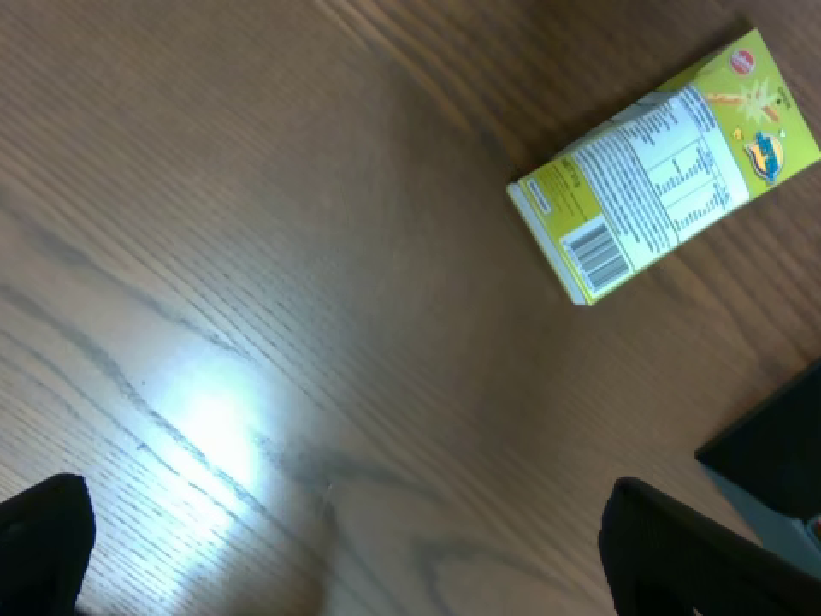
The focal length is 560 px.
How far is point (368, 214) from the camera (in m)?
0.324
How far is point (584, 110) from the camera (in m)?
0.317
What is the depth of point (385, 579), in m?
0.353
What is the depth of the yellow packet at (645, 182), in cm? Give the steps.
True size ≈ 15.0 cm
Endpoints: (543, 247), (787, 92)
Size in pixels = √((787 - 543)² + (247 - 92)²) = 289 px
Distance = focal length · true size / size in pixels = 560 · 15.0 / 289 = 29.1 cm
